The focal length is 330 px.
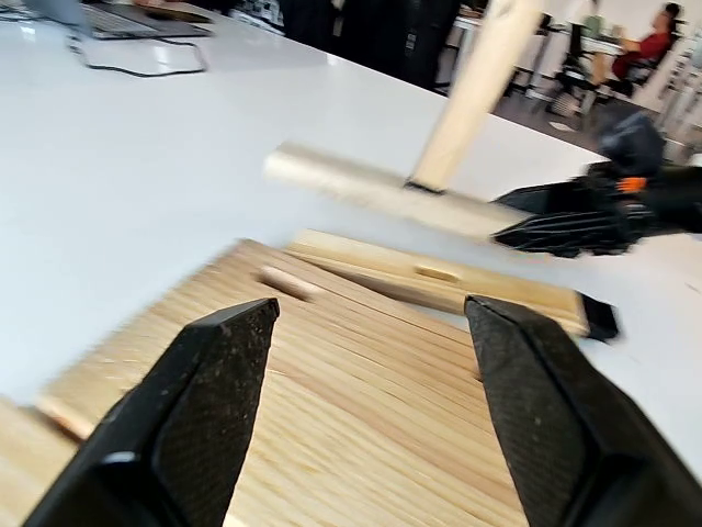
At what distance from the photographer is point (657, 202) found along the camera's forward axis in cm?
21.2

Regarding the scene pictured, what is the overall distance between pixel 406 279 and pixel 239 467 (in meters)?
0.168

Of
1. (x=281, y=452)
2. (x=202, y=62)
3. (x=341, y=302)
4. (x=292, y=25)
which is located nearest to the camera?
(x=281, y=452)

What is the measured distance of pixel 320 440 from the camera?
14.0 cm

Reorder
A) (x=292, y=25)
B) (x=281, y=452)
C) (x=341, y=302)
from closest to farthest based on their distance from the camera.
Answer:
(x=281, y=452), (x=341, y=302), (x=292, y=25)

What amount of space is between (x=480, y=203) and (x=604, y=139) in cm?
8.2

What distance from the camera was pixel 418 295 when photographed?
8.88 inches

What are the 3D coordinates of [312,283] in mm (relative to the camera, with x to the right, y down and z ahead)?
(-30, 0, 211)

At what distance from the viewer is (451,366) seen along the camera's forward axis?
0.179 metres

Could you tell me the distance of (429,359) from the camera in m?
0.180

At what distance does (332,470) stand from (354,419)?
0.073ft

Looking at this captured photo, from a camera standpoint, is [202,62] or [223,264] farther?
[202,62]

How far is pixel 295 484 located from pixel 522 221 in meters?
0.227

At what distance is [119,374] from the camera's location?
0.148 meters

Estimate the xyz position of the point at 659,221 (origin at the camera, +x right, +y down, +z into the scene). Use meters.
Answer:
(0.194, -0.041, 0.214)

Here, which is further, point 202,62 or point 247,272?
point 202,62

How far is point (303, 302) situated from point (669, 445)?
16.9 cm

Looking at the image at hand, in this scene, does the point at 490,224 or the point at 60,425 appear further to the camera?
the point at 490,224

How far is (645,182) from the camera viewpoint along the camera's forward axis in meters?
0.213

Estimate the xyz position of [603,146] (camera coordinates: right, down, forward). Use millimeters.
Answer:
(155, -87, 211)

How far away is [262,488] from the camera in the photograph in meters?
0.128

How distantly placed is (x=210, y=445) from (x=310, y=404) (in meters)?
0.092

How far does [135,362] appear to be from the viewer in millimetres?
153
